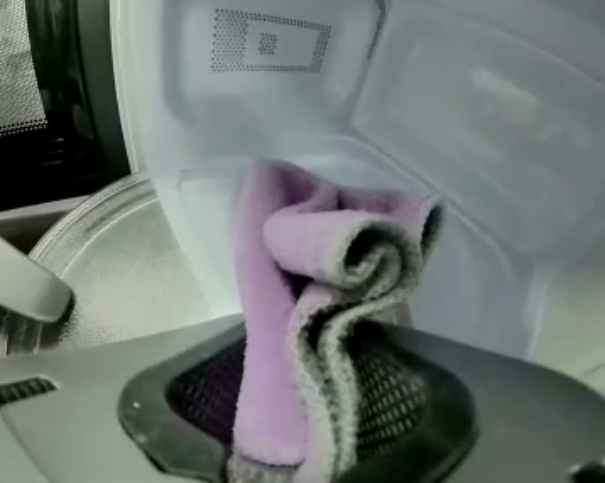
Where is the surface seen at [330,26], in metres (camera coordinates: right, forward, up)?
(0.029, 0.212, 0.227)

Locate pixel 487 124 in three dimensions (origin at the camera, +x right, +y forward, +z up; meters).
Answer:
(0.184, 0.200, 0.109)

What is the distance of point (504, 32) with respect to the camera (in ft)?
0.453

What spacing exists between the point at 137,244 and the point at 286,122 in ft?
0.653

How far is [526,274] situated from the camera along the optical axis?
0.646 ft

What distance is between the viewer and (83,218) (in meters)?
0.143

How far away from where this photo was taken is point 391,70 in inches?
9.80

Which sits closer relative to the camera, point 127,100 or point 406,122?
point 127,100

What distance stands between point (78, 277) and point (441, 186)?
336mm

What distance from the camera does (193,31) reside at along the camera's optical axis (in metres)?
0.150

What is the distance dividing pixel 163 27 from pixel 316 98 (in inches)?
7.46

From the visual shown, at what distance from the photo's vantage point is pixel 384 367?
0.263ft

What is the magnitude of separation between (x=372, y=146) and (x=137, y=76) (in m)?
0.265

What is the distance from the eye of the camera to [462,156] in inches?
9.27

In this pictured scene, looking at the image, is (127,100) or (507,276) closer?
(127,100)

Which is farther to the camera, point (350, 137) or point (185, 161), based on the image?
point (350, 137)

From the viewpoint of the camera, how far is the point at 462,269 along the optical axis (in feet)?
0.642

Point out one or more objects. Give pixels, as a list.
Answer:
- bunched-up pink cloth (318,254)
